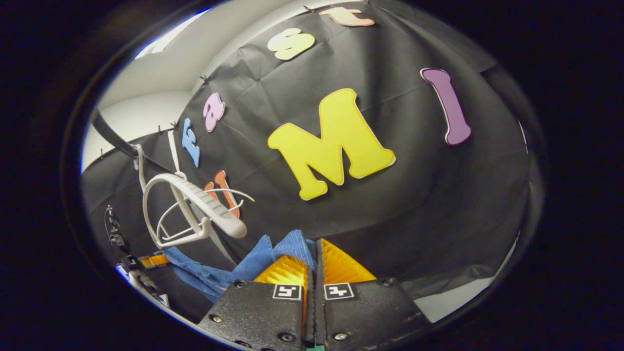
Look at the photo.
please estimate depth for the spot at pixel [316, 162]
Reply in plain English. The spot at pixel [316, 162] has a depth from the camera of 0.486m.
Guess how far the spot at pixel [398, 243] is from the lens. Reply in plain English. By my estimate, the spot at pixel [398, 243] is 0.479m from the camera.
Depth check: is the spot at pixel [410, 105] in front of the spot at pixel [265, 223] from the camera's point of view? yes
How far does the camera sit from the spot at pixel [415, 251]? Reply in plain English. The spot at pixel [415, 251] sits 0.472m from the camera.
